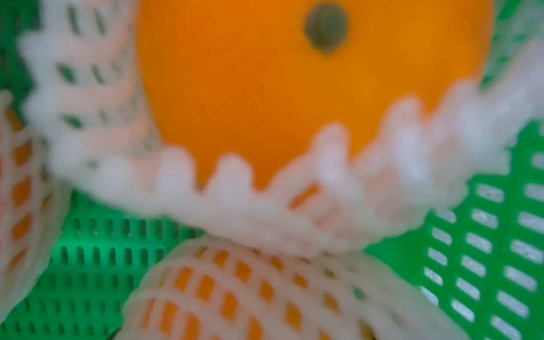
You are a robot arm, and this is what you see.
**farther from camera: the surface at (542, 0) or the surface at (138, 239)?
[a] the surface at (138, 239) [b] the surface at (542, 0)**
a

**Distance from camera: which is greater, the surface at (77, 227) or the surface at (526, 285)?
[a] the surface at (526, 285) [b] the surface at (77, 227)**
b

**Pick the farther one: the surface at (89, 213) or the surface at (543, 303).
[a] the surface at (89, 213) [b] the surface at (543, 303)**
a

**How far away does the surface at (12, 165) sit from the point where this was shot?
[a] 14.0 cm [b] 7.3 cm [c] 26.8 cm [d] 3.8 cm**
b

